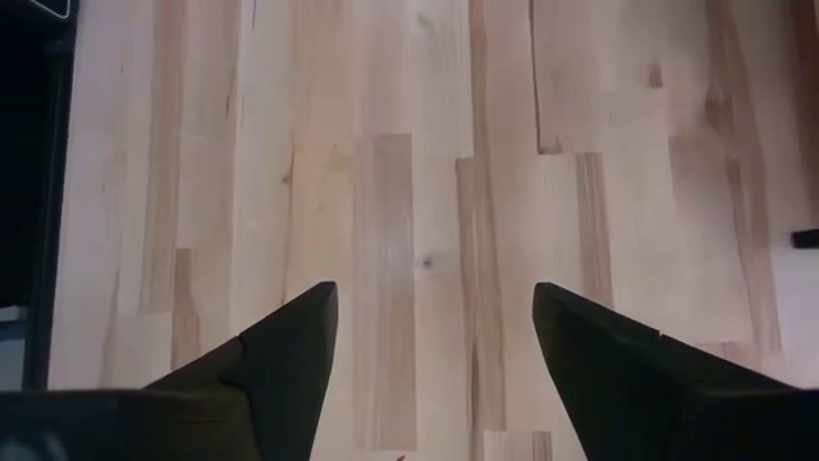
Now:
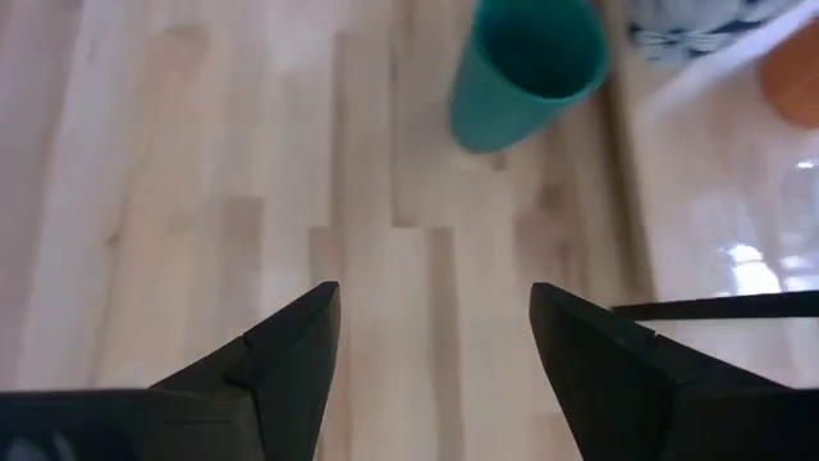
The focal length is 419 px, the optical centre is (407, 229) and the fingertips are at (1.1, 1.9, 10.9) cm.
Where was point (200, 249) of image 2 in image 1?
[358, 185]
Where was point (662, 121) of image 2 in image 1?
out of view
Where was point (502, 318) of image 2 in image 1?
[660, 250]
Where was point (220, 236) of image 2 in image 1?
[374, 172]
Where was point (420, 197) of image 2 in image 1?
[566, 122]
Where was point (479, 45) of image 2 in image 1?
out of view
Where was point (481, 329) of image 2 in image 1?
[636, 263]
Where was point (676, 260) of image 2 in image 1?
out of view
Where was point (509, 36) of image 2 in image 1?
out of view
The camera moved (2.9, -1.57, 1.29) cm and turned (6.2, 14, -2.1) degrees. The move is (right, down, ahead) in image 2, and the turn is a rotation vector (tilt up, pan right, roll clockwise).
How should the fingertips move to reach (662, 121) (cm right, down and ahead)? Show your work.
Same point in image 1: out of view, so can't triangulate
Depth ≈ 29.1 cm
Right of the camera ≈ 17.9 cm
Down from the camera ≈ -7.6 cm
Offset = (right, down, depth) - fingertips = (17.9, -7.6, 29.1) - (1.1, 1.9, 10.9) = (16.8, -9.5, 18.2) cm
Is that point where the fingertips would close? no
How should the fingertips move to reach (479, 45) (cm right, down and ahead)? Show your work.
Same point in image 1: out of view, so can't triangulate
Depth ≈ 22.2 cm
Right of the camera = (x - centre x) · depth / focal length = (479 - 407) · 22.2 / 419 = 3.8 cm
Down from the camera = (y - centre y) · depth / focal length = (45 - 229) · 22.2 / 419 = -9.7 cm
Offset = (right, down, depth) - fingertips = (3.8, -9.7, 22.2) - (1.1, 1.9, 10.9) = (2.7, -11.6, 11.3) cm
Is that point where the fingertips would close? no
